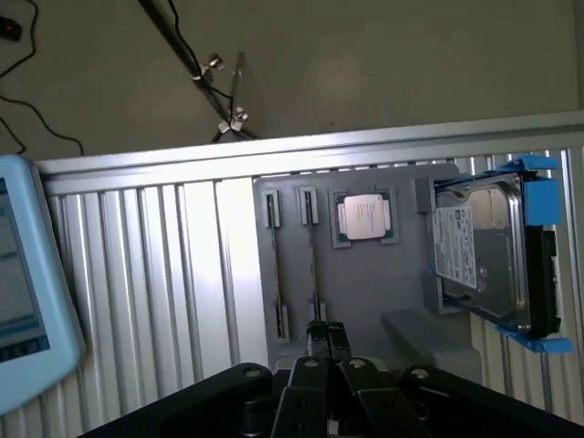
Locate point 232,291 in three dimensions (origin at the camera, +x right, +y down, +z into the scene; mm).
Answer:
(-61, 70, 369)

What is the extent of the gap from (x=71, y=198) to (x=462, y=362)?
1.231 feet

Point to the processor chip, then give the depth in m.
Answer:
(366,218), 0.345 m

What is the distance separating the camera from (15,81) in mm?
1190

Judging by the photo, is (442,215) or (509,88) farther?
(509,88)

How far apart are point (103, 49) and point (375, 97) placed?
0.926 meters

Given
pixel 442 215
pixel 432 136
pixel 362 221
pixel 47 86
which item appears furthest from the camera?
pixel 47 86

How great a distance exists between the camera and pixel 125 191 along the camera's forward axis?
0.364 meters

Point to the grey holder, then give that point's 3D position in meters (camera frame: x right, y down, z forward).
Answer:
(383, 283), at (0.092, 0.060, 0.358)

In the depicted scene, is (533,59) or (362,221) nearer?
(362,221)

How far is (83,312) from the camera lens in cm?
36.3

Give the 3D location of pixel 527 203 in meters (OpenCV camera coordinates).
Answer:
(0.138, -0.011, 0.207)

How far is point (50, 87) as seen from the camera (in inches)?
46.81

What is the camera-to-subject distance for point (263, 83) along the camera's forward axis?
1195 mm

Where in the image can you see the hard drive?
[481,251]

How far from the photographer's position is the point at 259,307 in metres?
0.364

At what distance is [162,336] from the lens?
14.36 inches

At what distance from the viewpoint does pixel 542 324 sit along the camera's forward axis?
21.0cm

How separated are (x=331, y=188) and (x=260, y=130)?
888 millimetres

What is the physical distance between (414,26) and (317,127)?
0.488 meters
